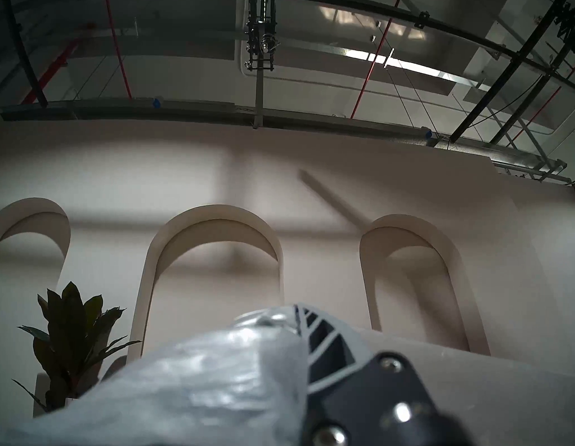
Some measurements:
What's the camera depth reading for the spot at pixel (385, 50)? Report lengths in m.
approx. 3.71 m
What's the distance from my viewpoint to the spot at pixel (346, 141)? Report lengths in m.
approx. 2.28 m
What's the range from the camera to the spot at pixel (338, 270)? Report lengths in m.
approx. 1.65 m
Depth to the spot at pixel (116, 4), please. Report lengths in m.
approx. 2.91 m
Does the spot at pixel (243, 281) fall at a range of less than 3.3 m from the camera? Answer yes or no.
yes
